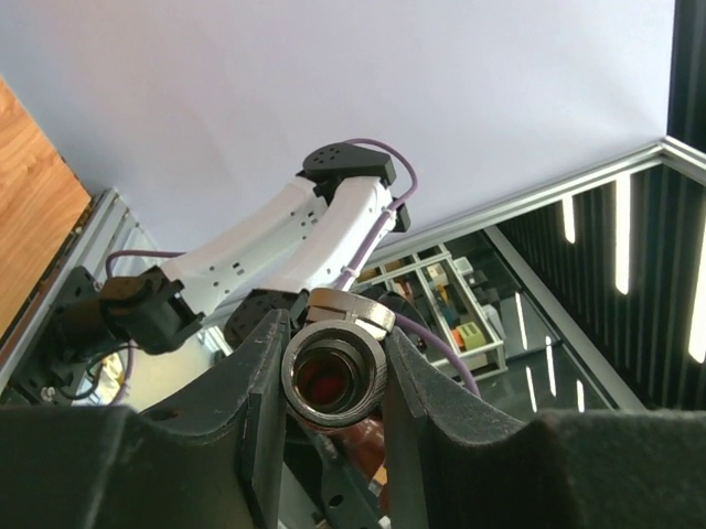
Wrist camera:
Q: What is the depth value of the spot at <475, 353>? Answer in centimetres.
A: approximately 449.5 centimetres
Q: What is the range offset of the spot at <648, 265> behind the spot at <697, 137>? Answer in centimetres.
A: approximately 88.0 centimetres
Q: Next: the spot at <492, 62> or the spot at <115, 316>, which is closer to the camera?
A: the spot at <115, 316>
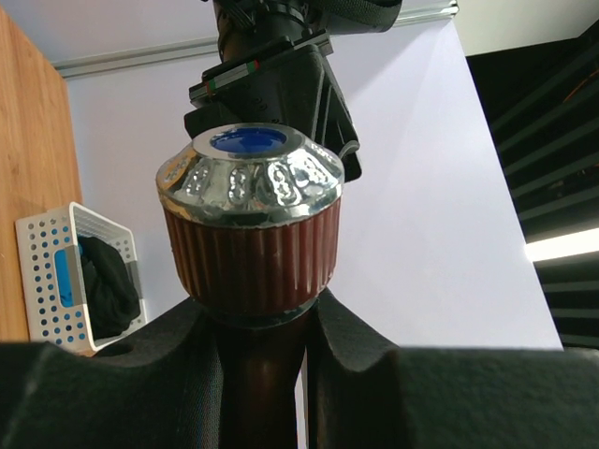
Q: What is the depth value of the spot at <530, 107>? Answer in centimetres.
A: approximately 229.1 centimetres
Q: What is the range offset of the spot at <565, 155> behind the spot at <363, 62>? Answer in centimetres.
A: approximately 118.8 centimetres
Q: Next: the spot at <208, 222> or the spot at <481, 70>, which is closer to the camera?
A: the spot at <208, 222>
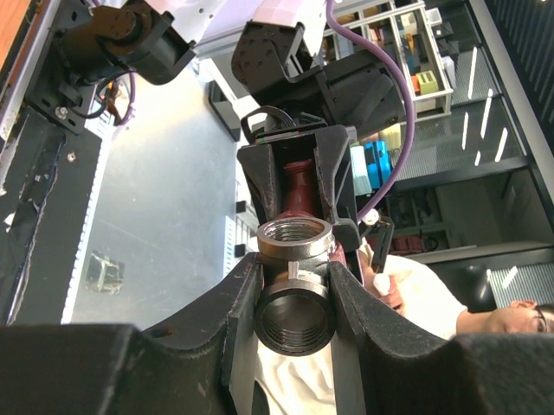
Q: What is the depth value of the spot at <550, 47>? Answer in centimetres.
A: approximately 341.1 centimetres
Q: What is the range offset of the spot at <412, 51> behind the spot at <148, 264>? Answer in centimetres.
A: approximately 380.8 centimetres
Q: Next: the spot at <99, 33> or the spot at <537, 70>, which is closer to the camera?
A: the spot at <99, 33>
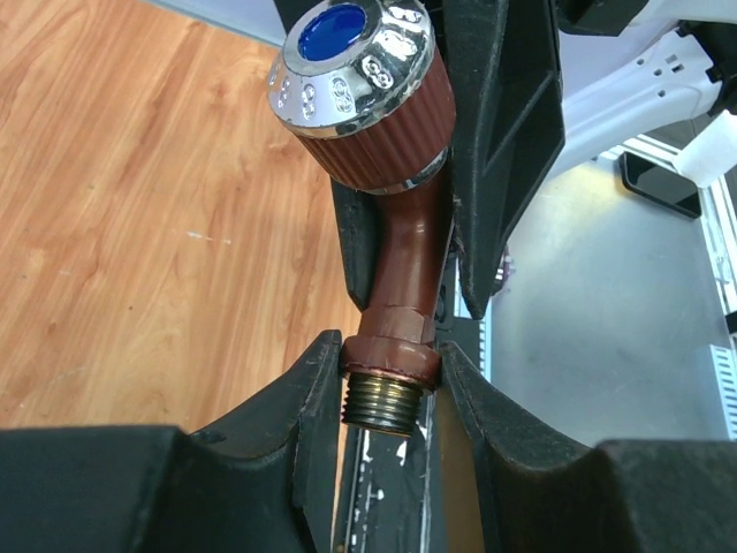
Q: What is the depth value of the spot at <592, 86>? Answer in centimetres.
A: approximately 41.3 centimetres
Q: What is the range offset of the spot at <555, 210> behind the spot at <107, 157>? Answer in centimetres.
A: approximately 16.3 centimetres
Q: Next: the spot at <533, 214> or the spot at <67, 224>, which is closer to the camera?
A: the spot at <67, 224>
